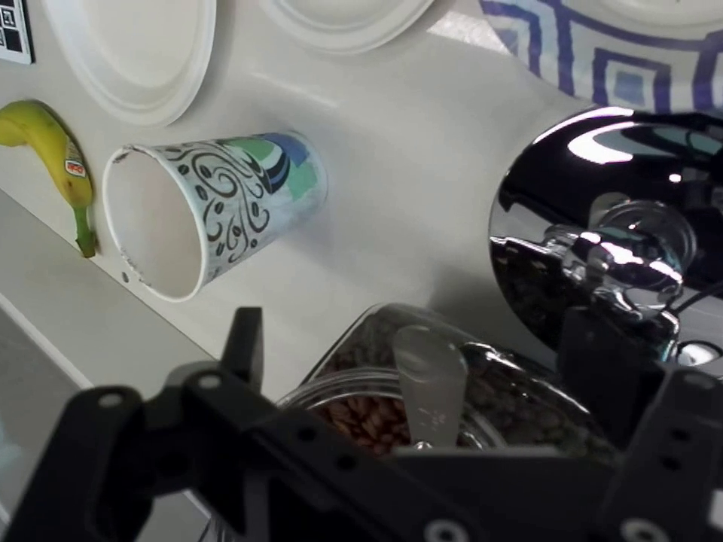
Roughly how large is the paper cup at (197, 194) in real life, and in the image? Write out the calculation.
True size ≈ 12.1 cm
Edge pixels: (118, 249), (285, 134)
Size in pixels = sqrt((285 - 118)^2 + (249 - 134)^2) = 203 px
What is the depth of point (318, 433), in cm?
9.2
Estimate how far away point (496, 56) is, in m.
0.255
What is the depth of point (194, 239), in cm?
33.4
